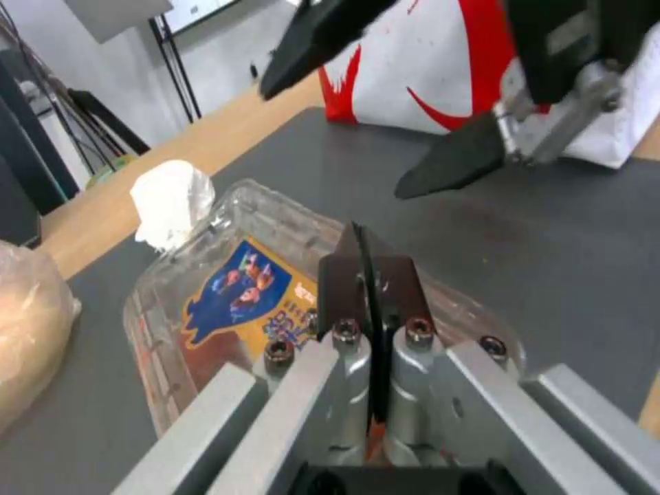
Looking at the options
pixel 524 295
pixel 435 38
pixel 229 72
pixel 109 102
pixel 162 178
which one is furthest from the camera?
pixel 229 72

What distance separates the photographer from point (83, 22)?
157.2 cm

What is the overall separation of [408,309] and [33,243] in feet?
1.720

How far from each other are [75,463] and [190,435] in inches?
6.41

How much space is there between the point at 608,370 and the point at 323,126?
32.2 cm

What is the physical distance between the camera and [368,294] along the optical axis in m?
0.119

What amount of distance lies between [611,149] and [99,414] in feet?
1.048

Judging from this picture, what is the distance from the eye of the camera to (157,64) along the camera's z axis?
2.605 metres

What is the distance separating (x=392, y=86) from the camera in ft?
0.887

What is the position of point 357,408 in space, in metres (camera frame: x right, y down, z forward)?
(0.008, 0.034, 0.092)

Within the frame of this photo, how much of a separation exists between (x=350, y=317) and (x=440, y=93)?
181 mm

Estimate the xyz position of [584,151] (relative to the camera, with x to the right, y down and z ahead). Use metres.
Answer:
(0.153, -0.041, 0.198)

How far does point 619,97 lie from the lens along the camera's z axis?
122 mm

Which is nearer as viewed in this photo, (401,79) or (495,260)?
(495,260)

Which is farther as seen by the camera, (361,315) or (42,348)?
(42,348)

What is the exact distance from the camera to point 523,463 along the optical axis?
6.1 cm

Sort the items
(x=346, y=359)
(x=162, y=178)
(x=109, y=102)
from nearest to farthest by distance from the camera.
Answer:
1. (x=346, y=359)
2. (x=162, y=178)
3. (x=109, y=102)

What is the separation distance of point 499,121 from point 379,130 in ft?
0.601

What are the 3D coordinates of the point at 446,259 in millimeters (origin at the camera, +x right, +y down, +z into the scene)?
(70, 7, 198)

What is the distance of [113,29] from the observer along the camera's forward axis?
1.571 meters

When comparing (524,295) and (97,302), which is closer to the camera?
(524,295)

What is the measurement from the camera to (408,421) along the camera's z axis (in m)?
0.096

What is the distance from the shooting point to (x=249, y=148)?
430 mm
